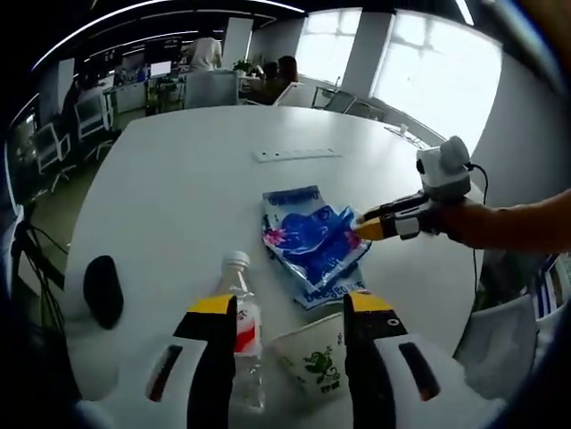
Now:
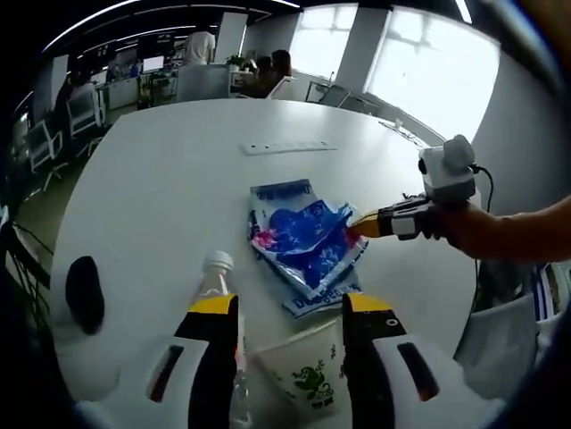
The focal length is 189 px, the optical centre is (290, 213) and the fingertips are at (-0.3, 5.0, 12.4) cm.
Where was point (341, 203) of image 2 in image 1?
[344, 206]
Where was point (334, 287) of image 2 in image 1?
[337, 283]
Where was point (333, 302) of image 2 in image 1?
[339, 297]
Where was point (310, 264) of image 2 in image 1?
[313, 261]
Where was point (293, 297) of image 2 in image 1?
[303, 292]
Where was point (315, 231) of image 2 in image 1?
[320, 232]
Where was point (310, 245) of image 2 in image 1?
[313, 244]
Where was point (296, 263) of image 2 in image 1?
[300, 261]
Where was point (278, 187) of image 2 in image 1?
[289, 193]
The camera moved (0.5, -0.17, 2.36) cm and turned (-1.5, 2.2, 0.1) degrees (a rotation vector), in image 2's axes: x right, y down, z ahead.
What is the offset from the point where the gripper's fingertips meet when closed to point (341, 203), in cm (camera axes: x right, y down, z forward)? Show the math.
Match in image 1: (344, 206)
Lens distortion: small
With the camera's turn undone = (344, 206) rotated by (1.5, -2.2, -0.1) degrees = (336, 201)
Shift in x = 336 − 341 = -5 px, too small to triangulate
Depth by eye ≈ 35.0 cm
Right of the camera ≈ 9.7 cm
Down from the camera ≈ -1.9 cm
From the fingertips = (right, down, depth) − fingertips = (9.7, -1.9, 35.0) − (-0.3, 5.0, 12.4) = (10.0, -6.9, 22.6) cm
Between the fingers? no
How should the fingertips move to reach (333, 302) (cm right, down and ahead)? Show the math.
Match in image 1: (339, 297)
Lens distortion: small
With the camera's turn undone = (339, 297) rotated by (1.5, -2.2, -0.1) degrees = (331, 290)
Shift in y = 290 − 302 = -12 px
Pixels from centre = 290 − 213 = 77 px
Depth = (focal length × move down − pixels from centre × move ahead) / shift = (189 × (-0.17) − 77 × 2.36) / (-12) = (-32.13 − 181.72) / (-12) = -213.85 / (-12) = 17.8 cm
Right of the camera ≈ 4.5 cm
Down from the camera ≈ 9.3 cm
From the fingertips = (right, down, depth) − fingertips = (4.5, 9.3, 17.8) − (-0.3, 5.0, 12.4) = (4.8, 4.3, 5.4) cm
Between the fingers? no
